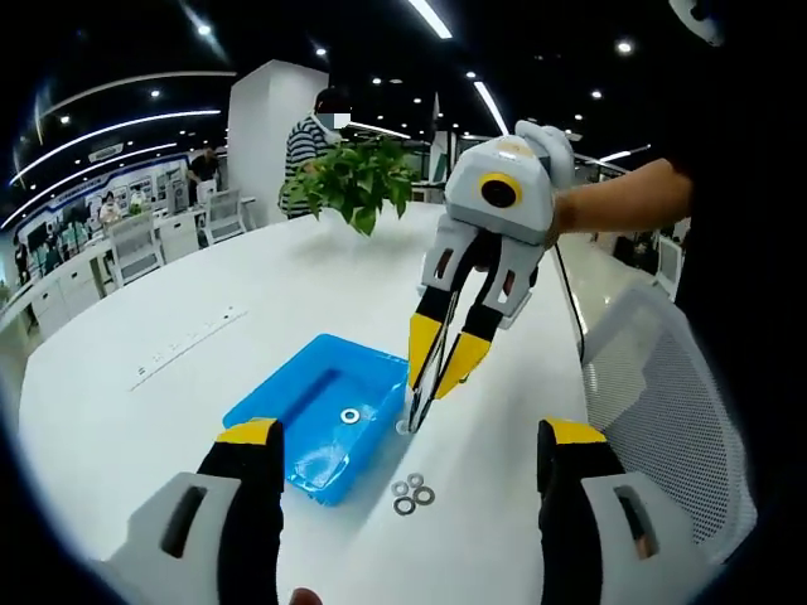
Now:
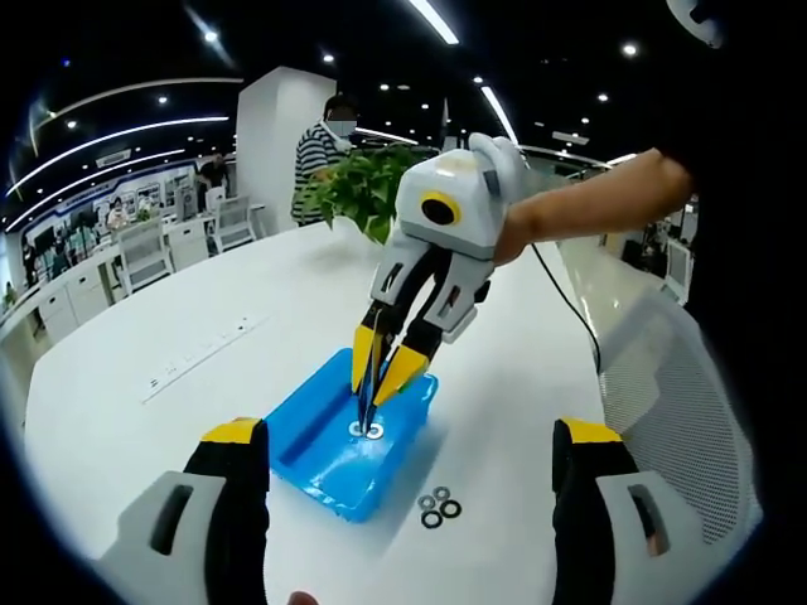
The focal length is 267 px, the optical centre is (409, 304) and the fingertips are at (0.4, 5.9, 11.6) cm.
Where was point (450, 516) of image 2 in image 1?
[424, 502]
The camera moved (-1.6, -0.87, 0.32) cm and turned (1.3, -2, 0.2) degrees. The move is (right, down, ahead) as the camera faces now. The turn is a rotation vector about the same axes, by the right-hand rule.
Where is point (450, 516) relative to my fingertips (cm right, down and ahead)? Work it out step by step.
Match in image 1: (424, 502)
Lens distortion: too large to triangulate
Estimated depth ~ 17.7 cm
Right of the camera ~ 3.6 cm
Down from the camera ~ 18.5 cm
Offset = (right, down, depth) - fingertips = (3.6, 18.5, 17.7) - (0.4, 5.9, 11.6) = (3.2, 12.6, 6.1) cm
Between the fingers? no
